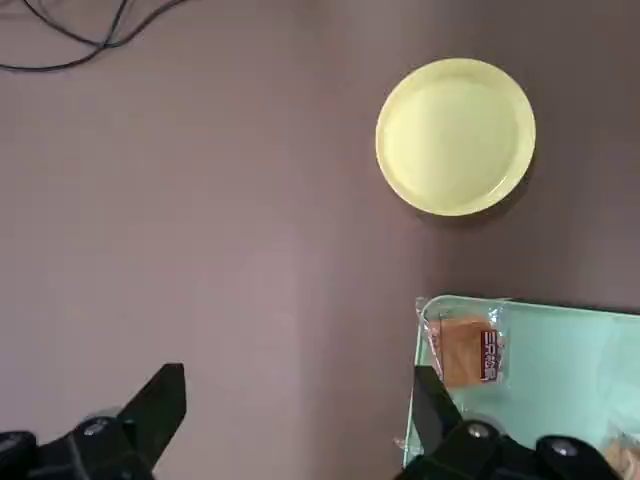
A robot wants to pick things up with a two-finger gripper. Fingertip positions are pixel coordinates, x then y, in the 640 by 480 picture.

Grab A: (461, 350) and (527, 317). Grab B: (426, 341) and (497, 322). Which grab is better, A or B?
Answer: B

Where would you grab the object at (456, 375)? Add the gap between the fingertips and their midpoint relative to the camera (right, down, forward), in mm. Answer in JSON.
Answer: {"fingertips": [[427, 346], [498, 326]], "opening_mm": 90, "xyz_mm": [178, 115, 489]}

